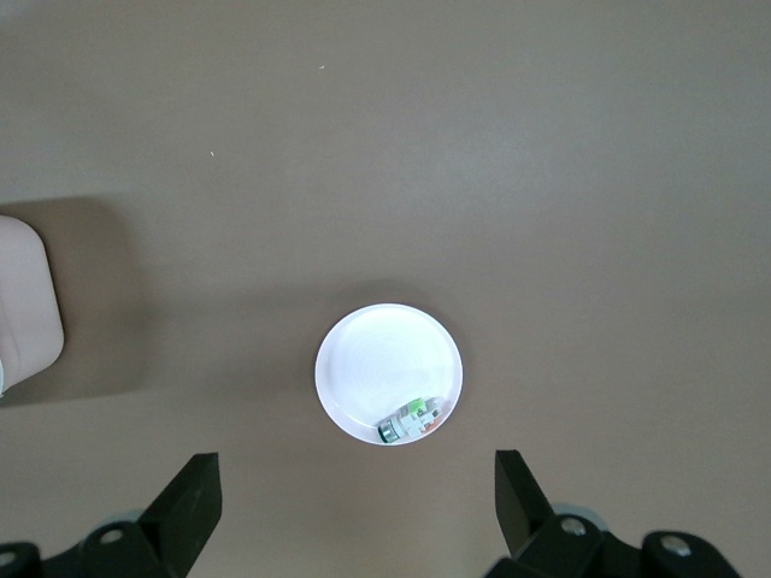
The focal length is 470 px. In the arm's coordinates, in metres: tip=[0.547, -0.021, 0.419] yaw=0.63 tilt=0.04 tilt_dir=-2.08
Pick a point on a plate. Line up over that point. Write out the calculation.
Plate: at (387, 355)
Where the gripper would land: (390, 293)
Offset right in the image ~ -0.005 m
Offset up in the image ~ -0.081 m
Image right, in the arm's axes = (cos(yaw), sin(yaw)) = (cos(0.63), sin(0.63)) = (0.808, 0.589)
Image up, in the arm's axes = (-sin(yaw), cos(yaw)) = (-0.589, 0.808)
Move = offset right * image right + offset up * image up = -0.005 * (0.808, 0.589) + (-0.081) * (-0.589, 0.808) = (0.044, -0.068) m
New position = tip + move = (0.547, -0.021) + (0.044, -0.068) = (0.591, -0.089) m
Distance to move = sqrt(0.044**2 + (-0.068)**2) = 0.081 m
Lined up already (within 0.02 m)? 0.081 >= 0.02, so no
